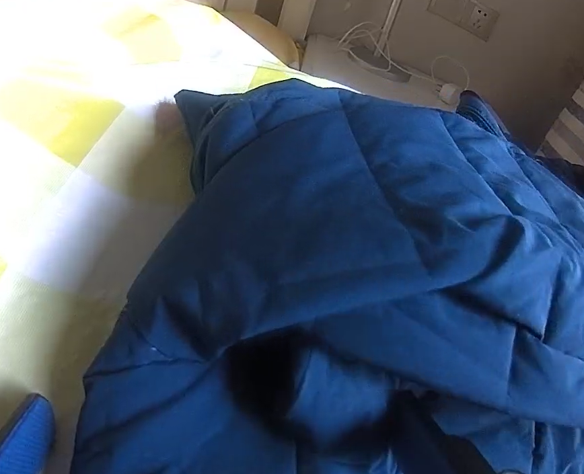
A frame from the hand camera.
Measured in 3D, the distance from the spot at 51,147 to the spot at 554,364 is 20.5 cm.
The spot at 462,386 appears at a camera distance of 10.0 cm.
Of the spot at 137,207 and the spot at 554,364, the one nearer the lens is the spot at 554,364.
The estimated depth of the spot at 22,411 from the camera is 8.5 cm.
